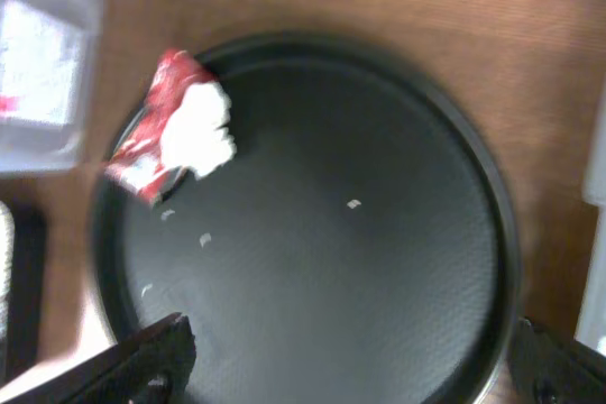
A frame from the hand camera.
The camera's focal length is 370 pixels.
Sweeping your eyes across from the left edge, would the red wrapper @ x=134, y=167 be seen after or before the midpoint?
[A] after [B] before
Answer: B
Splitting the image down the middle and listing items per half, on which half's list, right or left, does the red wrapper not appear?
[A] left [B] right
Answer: B
